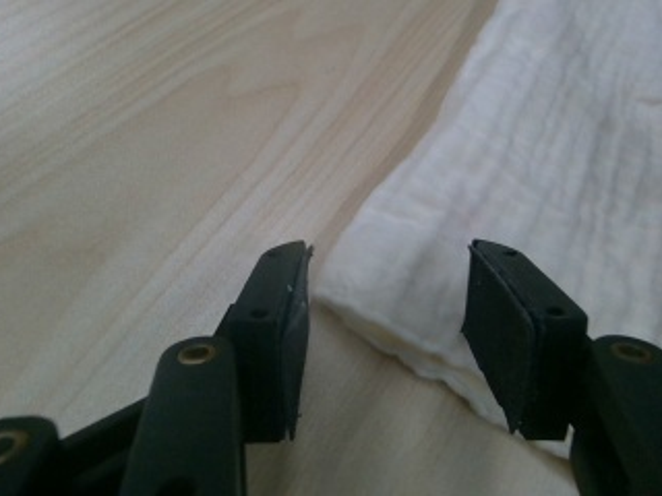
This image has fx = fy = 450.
Depth-wise, which is further back, the spot at 274,267 or the spot at 648,381?
A) the spot at 274,267
B) the spot at 648,381
A)
Depth reading at the spot at 280,176?
A) 0.08 metres
B) 0.42 metres
C) 0.14 metres
D) 0.24 metres
C)
Tell me how far into the scene the spot at 377,420 sits, measured from the camera.
A) 0.08 metres
B) 0.11 metres
C) 0.17 metres
B)
How distant is the spot at 377,420 from the spot at 274,267?
A) 0.03 metres
B) 0.10 metres
C) 0.19 metres
D) 0.05 metres
D)
